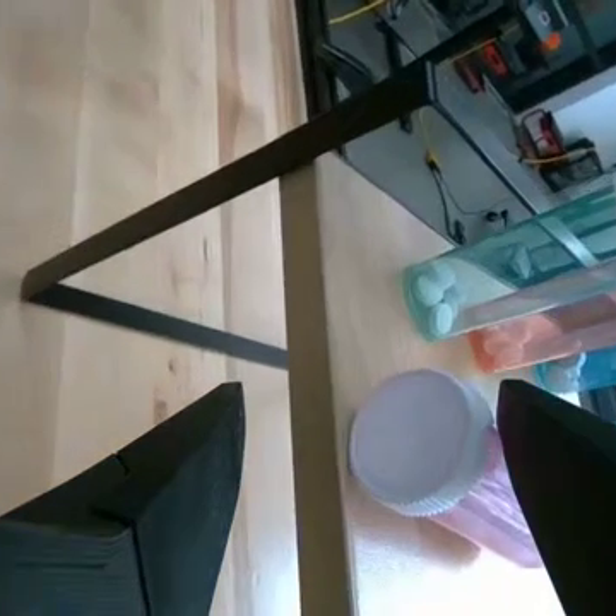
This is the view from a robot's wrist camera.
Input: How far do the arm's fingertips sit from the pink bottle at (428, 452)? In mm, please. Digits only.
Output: 13
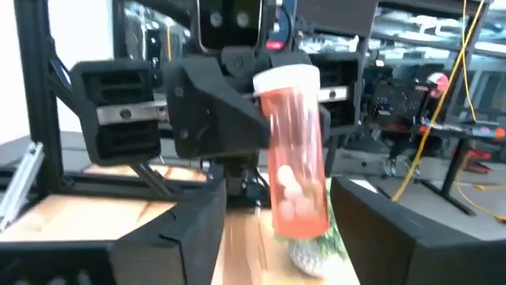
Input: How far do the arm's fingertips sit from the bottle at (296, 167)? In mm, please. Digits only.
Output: 12
